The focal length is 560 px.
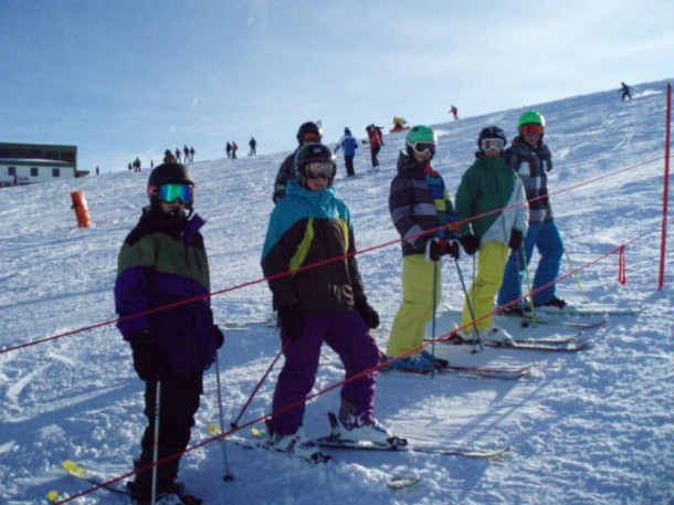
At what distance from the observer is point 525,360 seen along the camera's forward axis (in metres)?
4.49

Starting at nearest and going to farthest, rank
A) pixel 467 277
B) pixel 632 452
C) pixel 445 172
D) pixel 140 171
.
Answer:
pixel 632 452
pixel 467 277
pixel 445 172
pixel 140 171

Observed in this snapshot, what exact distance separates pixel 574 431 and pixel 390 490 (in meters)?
1.21

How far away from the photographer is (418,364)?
4352 mm

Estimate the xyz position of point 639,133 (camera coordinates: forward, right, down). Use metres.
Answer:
(18.72, 10.14, -4.00)

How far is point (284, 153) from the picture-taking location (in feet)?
107

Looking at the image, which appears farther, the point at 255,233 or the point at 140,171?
the point at 140,171

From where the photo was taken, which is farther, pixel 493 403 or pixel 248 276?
pixel 248 276

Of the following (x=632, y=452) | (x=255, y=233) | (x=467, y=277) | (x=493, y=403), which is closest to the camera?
(x=632, y=452)

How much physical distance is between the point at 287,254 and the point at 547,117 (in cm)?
2657

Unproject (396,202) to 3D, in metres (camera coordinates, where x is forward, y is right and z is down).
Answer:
(4.38, 0.46, -0.39)

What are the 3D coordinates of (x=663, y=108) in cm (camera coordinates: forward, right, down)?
(2227, 1303, -573)

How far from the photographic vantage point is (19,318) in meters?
7.48

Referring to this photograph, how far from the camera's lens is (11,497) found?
119 inches

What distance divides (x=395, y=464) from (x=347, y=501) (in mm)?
435

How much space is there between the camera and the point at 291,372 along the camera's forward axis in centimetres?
311

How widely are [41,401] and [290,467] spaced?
102 inches

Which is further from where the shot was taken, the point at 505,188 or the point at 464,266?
the point at 464,266

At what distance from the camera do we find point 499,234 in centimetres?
480

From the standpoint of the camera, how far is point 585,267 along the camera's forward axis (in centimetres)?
731

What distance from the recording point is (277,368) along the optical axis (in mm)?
4742

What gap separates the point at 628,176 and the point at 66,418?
43.5 ft

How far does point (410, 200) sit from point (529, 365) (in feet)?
5.22
